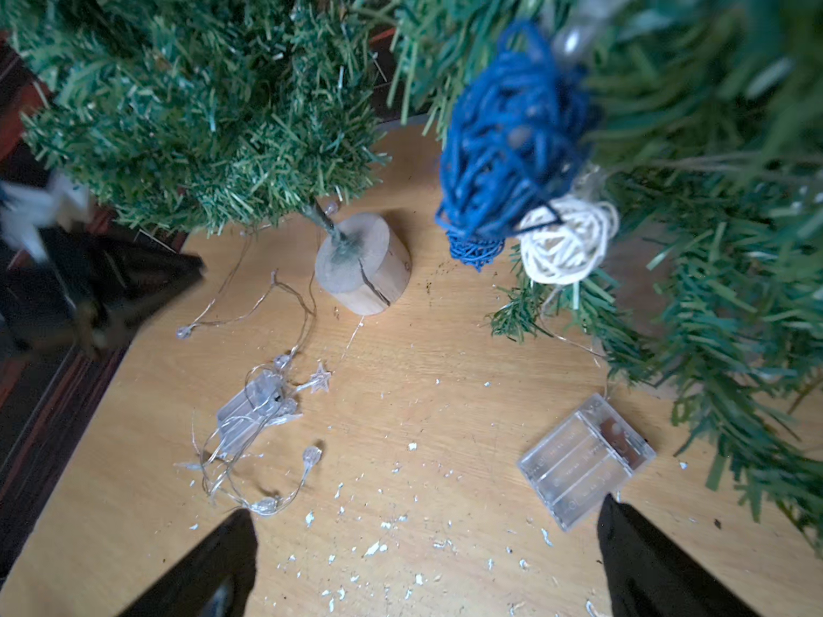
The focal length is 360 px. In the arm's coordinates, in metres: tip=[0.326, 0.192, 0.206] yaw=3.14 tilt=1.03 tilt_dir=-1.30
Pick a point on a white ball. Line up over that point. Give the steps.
White ball: at (563, 250)
Spot straight below the gripper: (542, 535)
Error right in the image ≈ 0.046 m
Error up in the image ≈ 0.069 m
Image right, in the arm's axes = (cos(yaw), sin(yaw)) = (cos(3.14), sin(3.14)) = (-1.000, 0.002)
Image up, in the arm's axes = (-sin(yaw), cos(yaw)) = (-0.002, -1.000)
Move = error right × image right + error up × image up = 0.046 × (-1.000, 0.002) + 0.069 × (-0.002, -1.000) = (-0.046, -0.069) m
New position = tip + move = (0.326, 0.192) + (-0.046, -0.069) = (0.280, 0.123) m
Distance to move = √((-0.046)² + (-0.069)²) = 0.083 m
Lined up before moving (within 0.02 m)? 0.083 ≥ 0.02, so no
